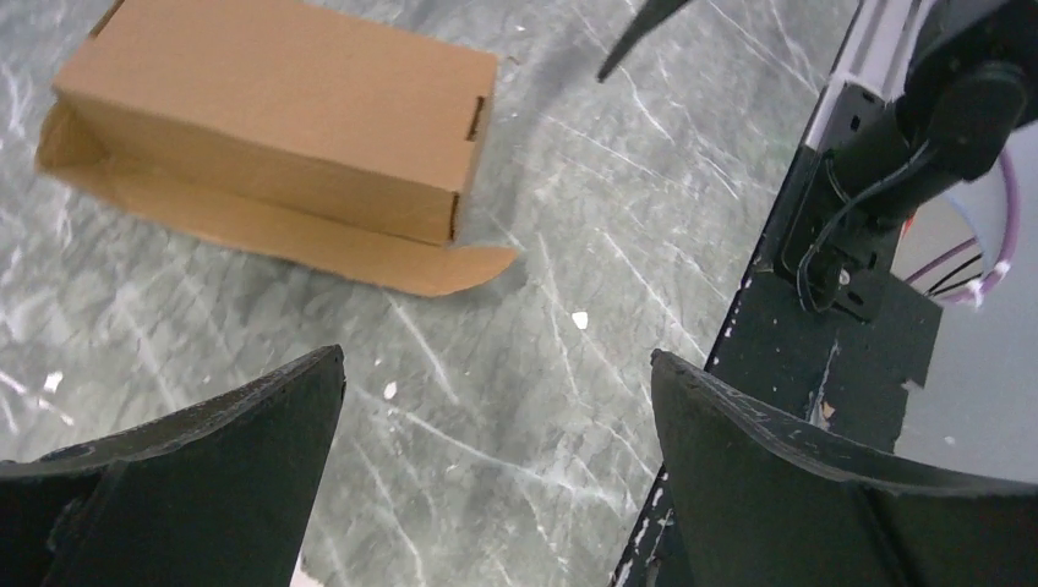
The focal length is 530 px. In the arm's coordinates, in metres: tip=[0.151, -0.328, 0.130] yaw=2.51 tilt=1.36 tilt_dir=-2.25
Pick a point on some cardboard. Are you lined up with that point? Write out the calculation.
Cardboard: pixel (268, 121)
Where the gripper would land if it went straight down: (452, 439)
Error right in the image ~ -0.097 m
Error up in the image ~ 0.125 m
Image right, in the arm's axes = (cos(yaw), sin(yaw)) = (cos(2.51), sin(2.51)) = (-0.807, 0.590)
Image up, in the arm's axes = (-sin(yaw), cos(yaw)) = (-0.590, -0.807)
Move = error right * image right + error up * image up = -0.097 * (-0.807, 0.590) + 0.125 * (-0.590, -0.807) = (0.005, -0.158) m
Target = tip + move = (0.151, -0.328) + (0.005, -0.158) = (0.156, -0.486) m
Length of the move = sqrt(0.005**2 + (-0.158)**2) = 0.158 m
Lined up (within 0.02 m)? 0.158 >= 0.02, so no
